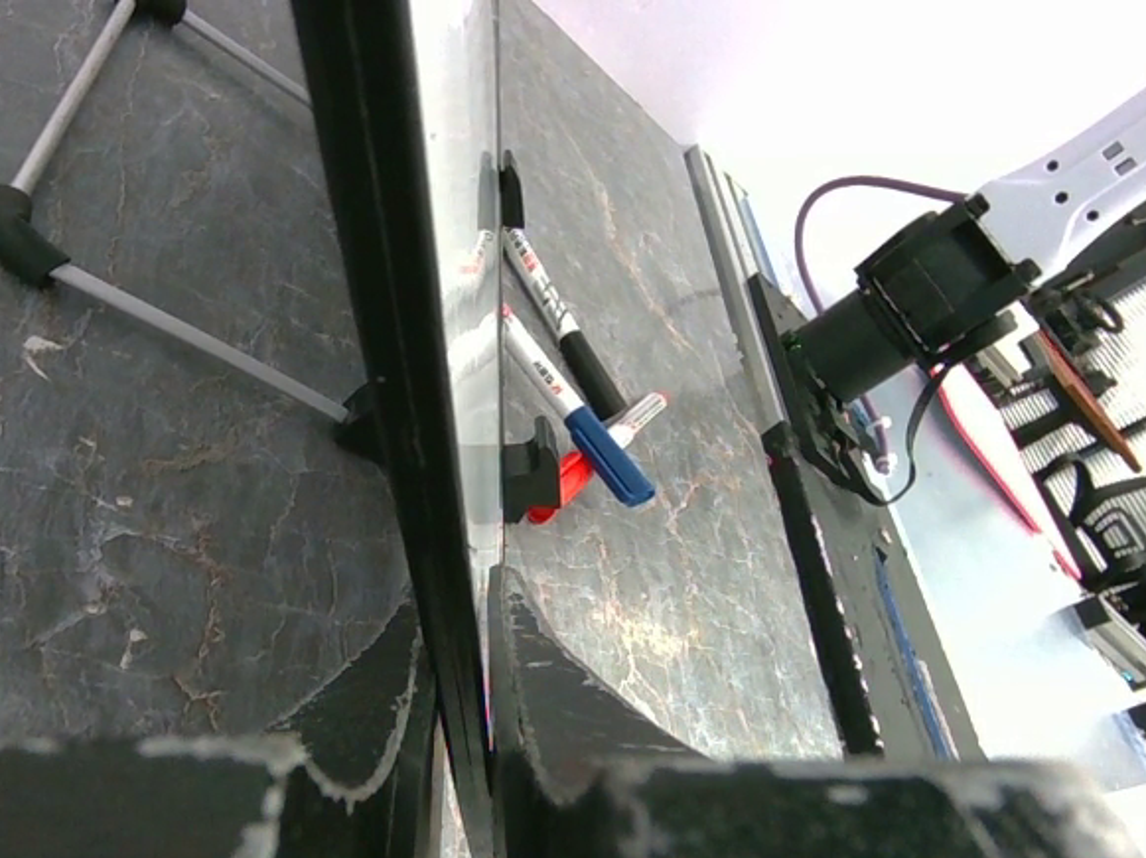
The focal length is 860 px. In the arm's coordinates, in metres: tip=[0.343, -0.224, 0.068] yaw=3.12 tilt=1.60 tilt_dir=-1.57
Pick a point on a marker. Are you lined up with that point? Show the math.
Marker: at (630, 488)
Going straight down, the gripper lands at: (292, 717)
Error right in the image ≈ 0.111 m
Error up in the image ≈ 0.114 m
Image right, in the arm's axes = (cos(yaw), sin(yaw)) = (cos(3.12), sin(3.12)) = (-1.000, 0.022)
Image up, in the arm's axes = (-sin(yaw), cos(yaw)) = (-0.022, -1.000)
Move = error right * image right + error up * image up = 0.111 * (-1.000, 0.022) + 0.114 * (-0.022, -1.000) = (-0.114, -0.112) m
Target = tip + move = (0.343, -0.224) + (-0.114, -0.112) = (0.229, -0.336) m
Length of the move = sqrt((-0.114)^2 + (-0.112)^2) = 0.160 m
Lined up (within 0.02 m)? 0.160 >= 0.02, so no
